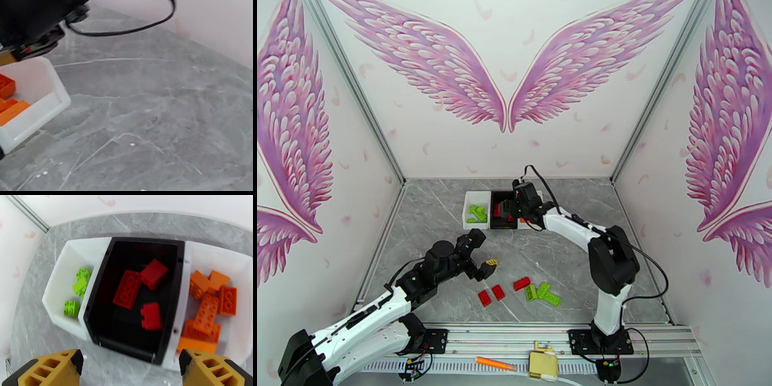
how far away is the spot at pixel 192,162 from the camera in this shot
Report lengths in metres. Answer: 0.385
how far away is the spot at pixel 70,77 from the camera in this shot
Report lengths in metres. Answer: 0.493
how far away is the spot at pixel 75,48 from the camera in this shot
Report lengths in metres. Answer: 0.572
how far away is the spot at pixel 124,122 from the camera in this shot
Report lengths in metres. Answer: 0.425
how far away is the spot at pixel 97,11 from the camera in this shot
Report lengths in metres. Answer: 0.742
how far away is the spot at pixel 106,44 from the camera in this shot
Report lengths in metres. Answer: 0.600
